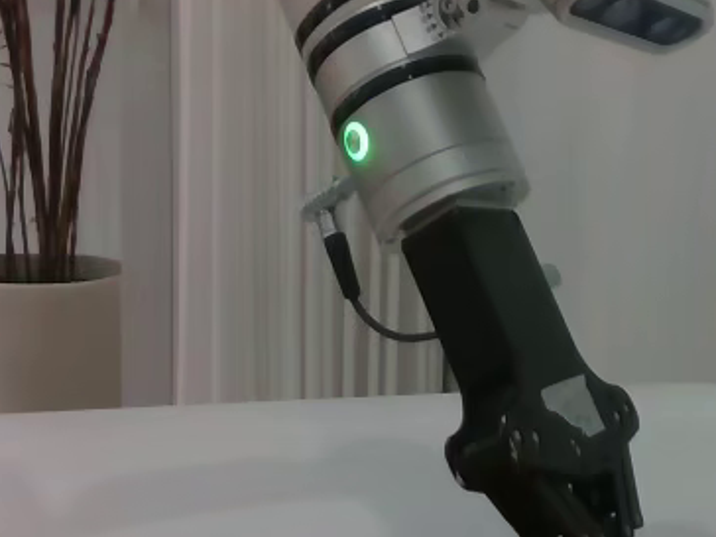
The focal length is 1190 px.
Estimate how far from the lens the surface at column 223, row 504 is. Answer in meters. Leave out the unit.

0.574

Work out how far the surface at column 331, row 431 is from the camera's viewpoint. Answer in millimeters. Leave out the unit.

688

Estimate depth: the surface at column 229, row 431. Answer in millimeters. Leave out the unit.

683

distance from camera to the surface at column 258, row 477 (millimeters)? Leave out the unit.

612

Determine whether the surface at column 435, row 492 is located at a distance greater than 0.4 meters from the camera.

yep

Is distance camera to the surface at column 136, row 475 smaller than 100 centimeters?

yep

